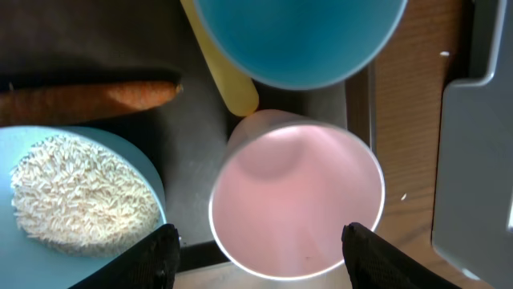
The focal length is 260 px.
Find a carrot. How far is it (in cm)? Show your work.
Pixel: (58, 105)
Opposite edges: (88, 85), (91, 119)
Span in the image = √((91 − 88)² + (119 − 85)²) = 34 px
Actual span ≈ 2.0 cm
Distance = focal length × actual span ÷ span in the image = 260 × 2.0 ÷ 34 = 15.3 cm
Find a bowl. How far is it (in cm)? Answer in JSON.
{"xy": [36, 267], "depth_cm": 16.6}
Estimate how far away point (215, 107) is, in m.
0.175
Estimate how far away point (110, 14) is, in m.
0.151
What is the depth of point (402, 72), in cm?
18.7
